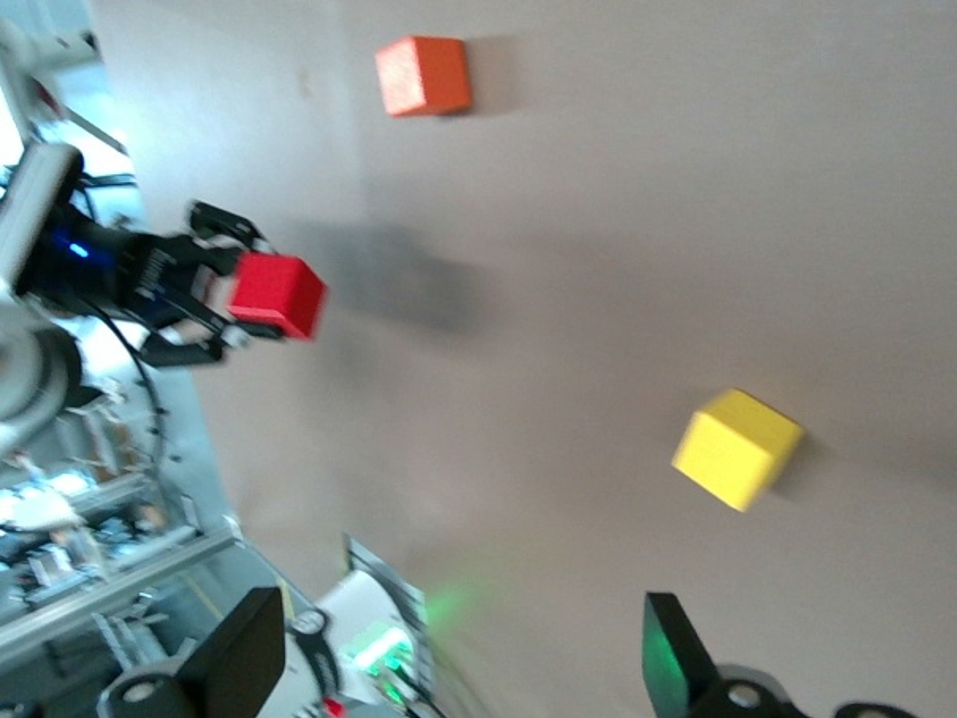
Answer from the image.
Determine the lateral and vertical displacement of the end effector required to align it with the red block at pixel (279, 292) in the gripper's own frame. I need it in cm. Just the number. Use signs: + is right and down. [-16.2, -9.3]
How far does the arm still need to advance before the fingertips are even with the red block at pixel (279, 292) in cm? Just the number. 31.5
